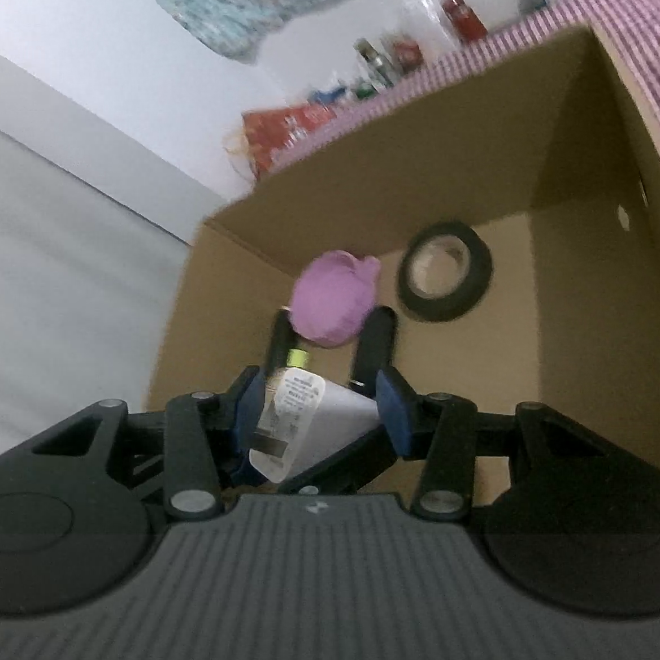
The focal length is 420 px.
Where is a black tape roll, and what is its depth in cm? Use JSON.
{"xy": [445, 270], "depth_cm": 27.5}
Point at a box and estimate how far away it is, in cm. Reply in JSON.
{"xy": [599, 318], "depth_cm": 19.2}
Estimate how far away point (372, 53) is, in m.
1.19
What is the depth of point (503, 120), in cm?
18.9
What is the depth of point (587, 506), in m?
0.05
